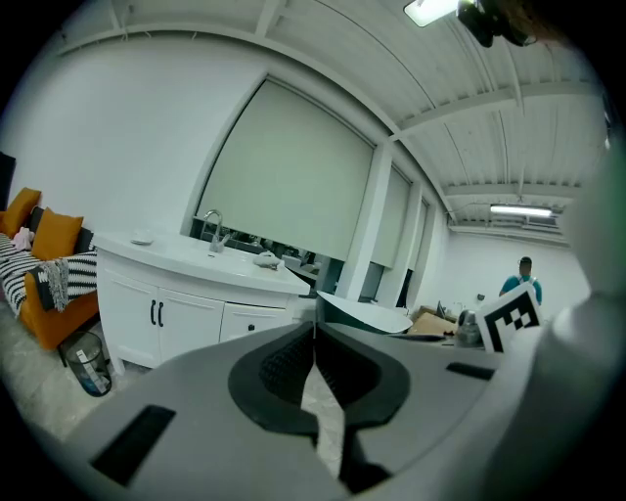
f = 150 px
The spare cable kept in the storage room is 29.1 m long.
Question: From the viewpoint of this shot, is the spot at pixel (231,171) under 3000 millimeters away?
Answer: Yes

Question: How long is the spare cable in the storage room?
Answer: The spare cable is 29.1 m long.

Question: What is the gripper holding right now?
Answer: The gripper doesn't appear to be holding anything.

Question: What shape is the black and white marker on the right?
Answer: Square

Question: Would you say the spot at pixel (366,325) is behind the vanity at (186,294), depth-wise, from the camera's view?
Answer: Yes

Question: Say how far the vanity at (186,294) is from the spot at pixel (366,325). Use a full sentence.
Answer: The actual distance between the vanity at (186,294) and the spot at pixel (366,325) is close to 929 millimeters.

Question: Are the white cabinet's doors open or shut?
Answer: The white cabinet's doors are shut.

